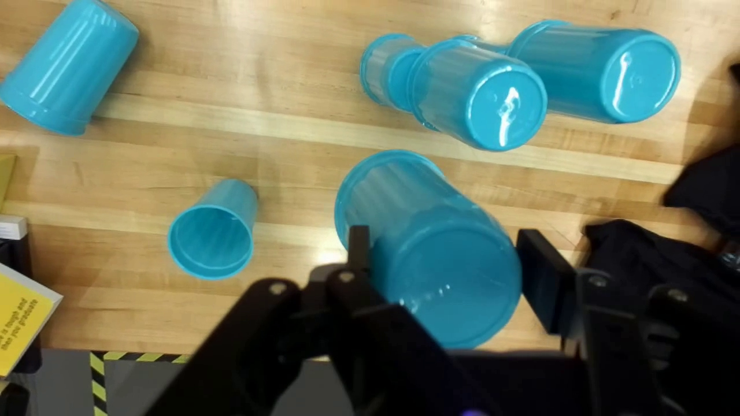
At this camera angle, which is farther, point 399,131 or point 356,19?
point 399,131

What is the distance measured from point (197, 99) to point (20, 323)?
30.7 centimetres

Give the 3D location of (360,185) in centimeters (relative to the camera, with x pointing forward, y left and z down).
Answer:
(21.4, 0.5, -1.2)

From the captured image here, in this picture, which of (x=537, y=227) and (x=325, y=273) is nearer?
(x=325, y=273)

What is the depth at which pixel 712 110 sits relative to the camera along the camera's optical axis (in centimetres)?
51.0

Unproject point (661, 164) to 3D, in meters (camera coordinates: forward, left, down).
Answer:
(0.525, -0.360, -0.054)

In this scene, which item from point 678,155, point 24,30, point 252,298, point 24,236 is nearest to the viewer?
point 252,298

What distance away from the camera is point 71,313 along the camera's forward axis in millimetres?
527

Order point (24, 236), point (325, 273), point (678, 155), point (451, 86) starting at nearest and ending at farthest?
1. point (325, 273)
2. point (451, 86)
3. point (24, 236)
4. point (678, 155)

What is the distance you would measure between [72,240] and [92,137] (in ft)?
0.422

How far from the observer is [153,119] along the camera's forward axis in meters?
0.453

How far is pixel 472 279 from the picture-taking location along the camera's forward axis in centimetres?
15.2

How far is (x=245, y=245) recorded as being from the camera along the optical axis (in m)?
0.414

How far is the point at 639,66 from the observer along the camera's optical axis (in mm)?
245

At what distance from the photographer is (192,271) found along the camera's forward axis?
396 mm

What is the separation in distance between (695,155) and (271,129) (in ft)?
1.692

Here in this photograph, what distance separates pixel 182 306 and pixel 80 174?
19.3cm

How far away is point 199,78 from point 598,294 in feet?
1.426

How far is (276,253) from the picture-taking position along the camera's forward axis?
0.518 m

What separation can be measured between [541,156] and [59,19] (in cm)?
50.4

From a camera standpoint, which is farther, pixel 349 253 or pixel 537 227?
pixel 537 227

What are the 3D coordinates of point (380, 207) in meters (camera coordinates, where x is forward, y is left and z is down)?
(0.180, -0.004, 0.000)

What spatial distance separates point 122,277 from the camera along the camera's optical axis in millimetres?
514
